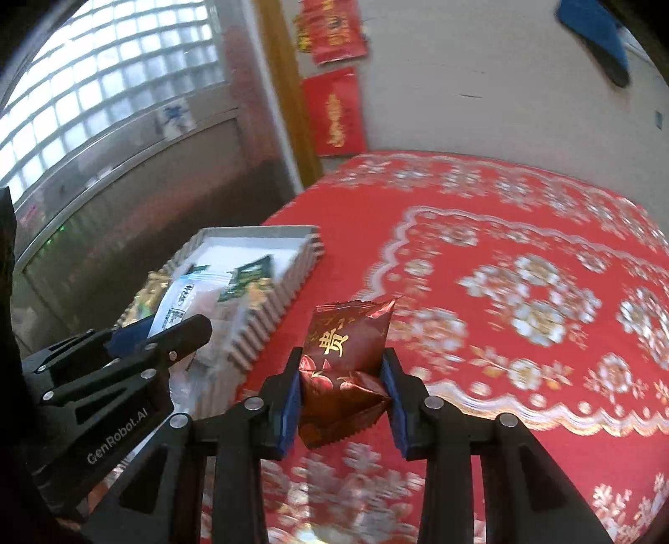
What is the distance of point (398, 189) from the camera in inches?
16.46

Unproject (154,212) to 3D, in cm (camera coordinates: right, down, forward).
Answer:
(-38.2, -15.4, 40.9)

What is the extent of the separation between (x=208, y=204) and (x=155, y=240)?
6.13 inches

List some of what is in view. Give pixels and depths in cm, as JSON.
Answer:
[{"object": "tray", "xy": [259, 322], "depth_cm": 21.9}]

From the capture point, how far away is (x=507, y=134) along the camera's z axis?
0.432 metres

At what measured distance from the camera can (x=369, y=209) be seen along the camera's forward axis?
1.253 feet

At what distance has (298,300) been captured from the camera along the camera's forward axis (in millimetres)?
268

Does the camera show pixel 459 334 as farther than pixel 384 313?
Yes

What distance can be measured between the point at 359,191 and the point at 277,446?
43.6 cm

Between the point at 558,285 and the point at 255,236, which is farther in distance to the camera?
the point at 255,236

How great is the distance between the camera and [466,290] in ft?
0.764

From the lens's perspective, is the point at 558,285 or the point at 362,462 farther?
the point at 558,285

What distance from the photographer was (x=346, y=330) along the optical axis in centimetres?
10.8

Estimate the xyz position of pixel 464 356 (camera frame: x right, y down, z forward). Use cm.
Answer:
(10.0, 5.5, 18.6)

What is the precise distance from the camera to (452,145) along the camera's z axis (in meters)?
0.528

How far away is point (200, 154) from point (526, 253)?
0.635 meters

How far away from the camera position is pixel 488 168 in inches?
17.65

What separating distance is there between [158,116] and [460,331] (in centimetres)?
61.9
